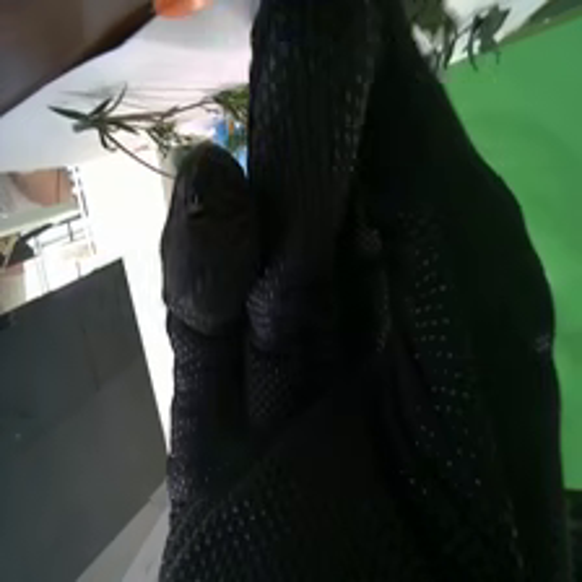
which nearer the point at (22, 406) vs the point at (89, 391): the point at (22, 406)
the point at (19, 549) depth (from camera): 55cm
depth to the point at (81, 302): 65cm
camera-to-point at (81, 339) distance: 65cm
